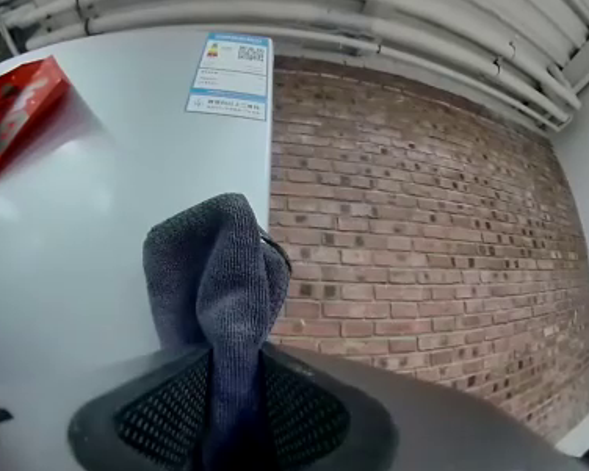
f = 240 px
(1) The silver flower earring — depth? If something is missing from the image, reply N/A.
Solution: N/A
(2) How much more remote from the camera is pixel (325, 180) than pixel (188, 135)?
Solution: 745mm
(3) Tell me the distance from the viewpoint to pixel (276, 332).
Solution: 695mm
(4) Is it pixel (210, 52) or the cloth that's farther from the camera? If something is missing from the image, reply N/A.
Solution: pixel (210, 52)
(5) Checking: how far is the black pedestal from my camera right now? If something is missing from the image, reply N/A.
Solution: N/A
